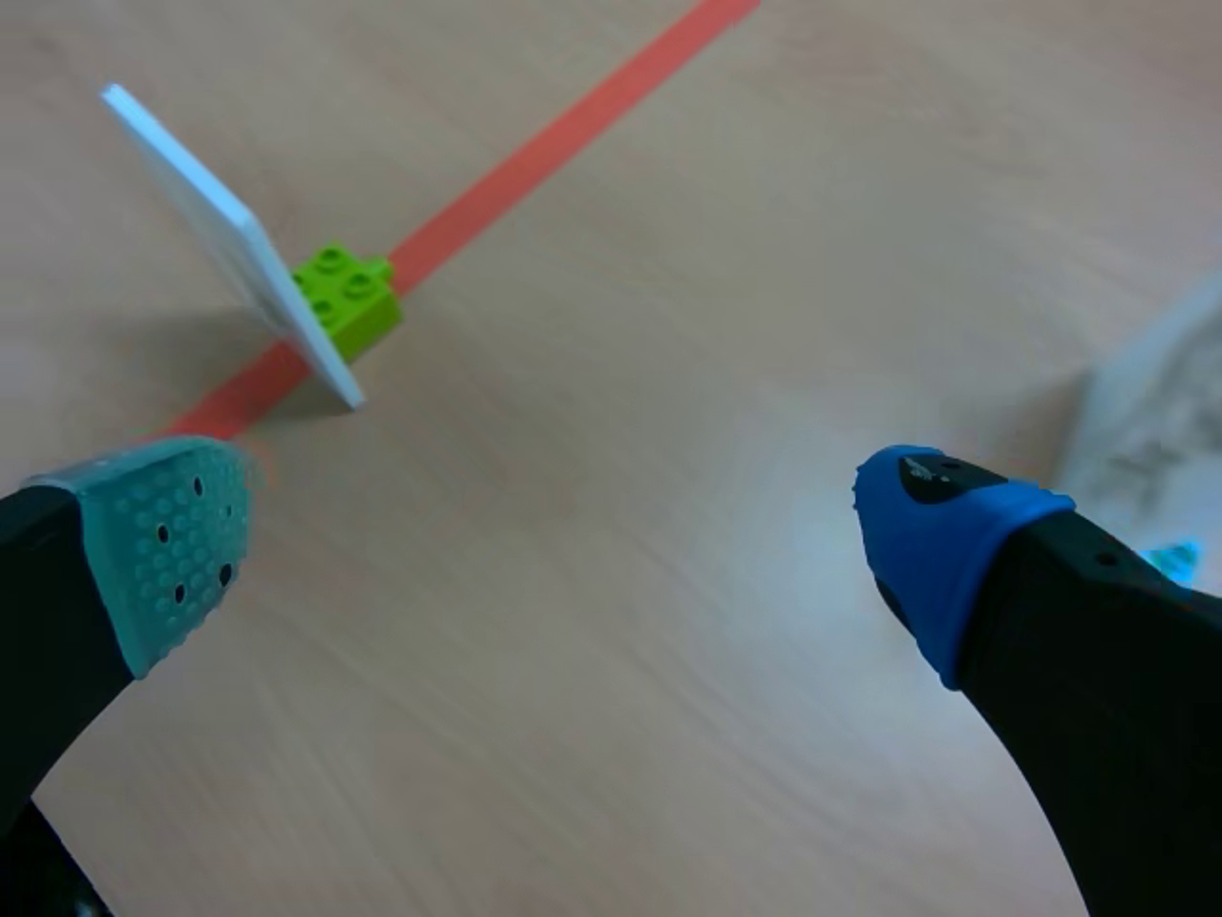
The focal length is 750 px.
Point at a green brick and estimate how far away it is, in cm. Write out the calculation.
Location: (350, 295)
Edge pixels: (325, 247), (381, 335)
Apparent size = sqrt((381 - 325)^2 + (335 - 247)^2) = 104 px
True size: about 3.8 cm
Distance = focal length * true size / apparent size = 750 * 3.8 / 104 = 27.4 cm
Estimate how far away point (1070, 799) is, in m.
0.075
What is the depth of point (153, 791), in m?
0.224
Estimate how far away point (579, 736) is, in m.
0.228
